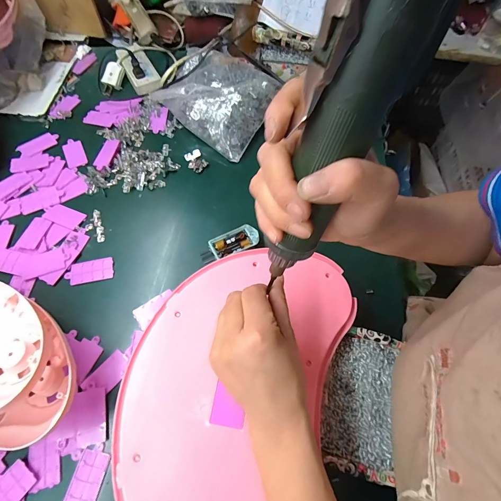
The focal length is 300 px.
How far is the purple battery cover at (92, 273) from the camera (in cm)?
43.7
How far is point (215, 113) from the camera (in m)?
0.526
